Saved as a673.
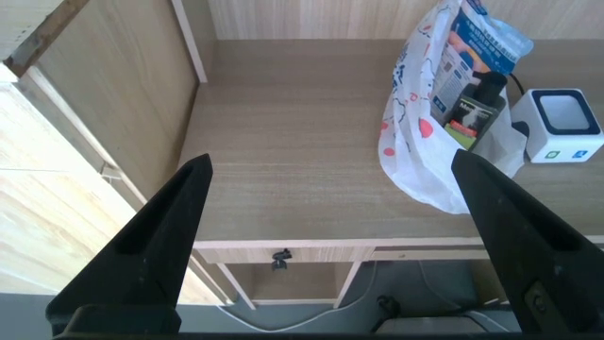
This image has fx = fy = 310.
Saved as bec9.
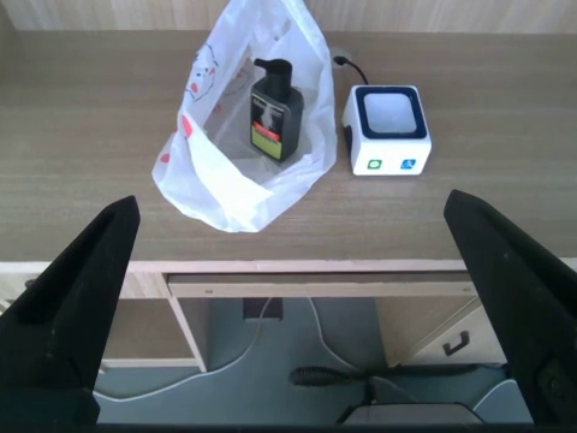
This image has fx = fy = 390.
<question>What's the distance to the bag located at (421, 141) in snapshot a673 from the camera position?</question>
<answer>Approx. 409 millimeters.</answer>
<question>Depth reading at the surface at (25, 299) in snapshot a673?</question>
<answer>Approx. 1026 millimeters.</answer>
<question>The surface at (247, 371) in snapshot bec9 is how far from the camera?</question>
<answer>Approx. 997 millimeters.</answer>
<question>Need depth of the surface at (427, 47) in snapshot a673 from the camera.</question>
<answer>Approx. 445 millimeters.</answer>
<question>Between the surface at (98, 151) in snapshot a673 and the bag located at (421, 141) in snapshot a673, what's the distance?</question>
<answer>Approx. 386 millimeters.</answer>
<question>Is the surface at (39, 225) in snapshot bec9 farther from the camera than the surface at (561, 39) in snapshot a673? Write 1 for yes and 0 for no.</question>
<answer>0</answer>
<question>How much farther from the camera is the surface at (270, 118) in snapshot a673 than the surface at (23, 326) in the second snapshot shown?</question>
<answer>458 millimeters.</answer>
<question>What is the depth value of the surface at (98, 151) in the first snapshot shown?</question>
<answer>Approx. 339 millimeters.</answer>
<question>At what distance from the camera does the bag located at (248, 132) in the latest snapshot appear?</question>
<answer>Approx. 543 millimeters.</answer>
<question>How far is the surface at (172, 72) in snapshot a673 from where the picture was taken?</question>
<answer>Approx. 483 millimeters.</answer>
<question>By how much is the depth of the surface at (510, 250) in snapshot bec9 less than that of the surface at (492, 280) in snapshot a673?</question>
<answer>860 millimeters.</answer>
